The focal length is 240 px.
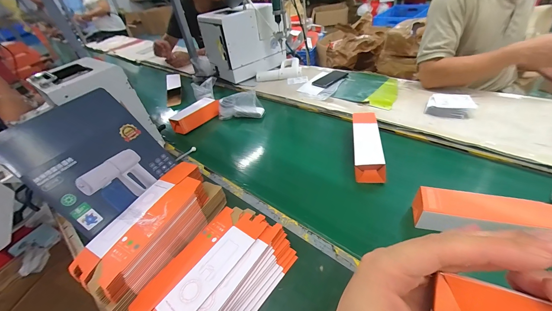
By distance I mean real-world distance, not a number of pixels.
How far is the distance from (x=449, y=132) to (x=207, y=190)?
2.086 ft

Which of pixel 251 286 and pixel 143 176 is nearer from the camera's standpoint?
pixel 251 286

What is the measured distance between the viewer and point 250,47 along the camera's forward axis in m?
1.05

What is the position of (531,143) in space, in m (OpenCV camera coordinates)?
(0.607, -0.029, 0.573)

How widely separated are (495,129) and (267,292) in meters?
0.70

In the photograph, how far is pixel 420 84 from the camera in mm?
873

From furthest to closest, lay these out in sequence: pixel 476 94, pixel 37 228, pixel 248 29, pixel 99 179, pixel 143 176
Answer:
pixel 37 228
pixel 248 29
pixel 476 94
pixel 143 176
pixel 99 179

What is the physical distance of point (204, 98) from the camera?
3.025 feet

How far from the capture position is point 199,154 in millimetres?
914

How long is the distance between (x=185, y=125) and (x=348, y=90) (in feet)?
1.97

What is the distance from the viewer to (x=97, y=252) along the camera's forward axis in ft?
1.48

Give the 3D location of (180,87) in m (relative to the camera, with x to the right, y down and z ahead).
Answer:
(-0.431, -0.306, 1.086)

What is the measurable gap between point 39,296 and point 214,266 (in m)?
0.64

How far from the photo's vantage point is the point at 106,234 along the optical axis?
458mm

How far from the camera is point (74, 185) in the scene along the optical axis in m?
0.47

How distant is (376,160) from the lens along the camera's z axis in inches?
21.34

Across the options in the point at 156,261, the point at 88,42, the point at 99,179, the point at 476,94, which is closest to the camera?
the point at 156,261

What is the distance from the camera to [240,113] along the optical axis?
0.88 m

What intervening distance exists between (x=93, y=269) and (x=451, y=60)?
41.92 inches

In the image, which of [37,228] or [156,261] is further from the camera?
[37,228]

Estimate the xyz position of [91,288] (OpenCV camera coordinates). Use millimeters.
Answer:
(-294, 212, 385)

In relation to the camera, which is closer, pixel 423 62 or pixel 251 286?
pixel 251 286

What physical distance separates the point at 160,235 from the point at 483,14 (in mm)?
1087
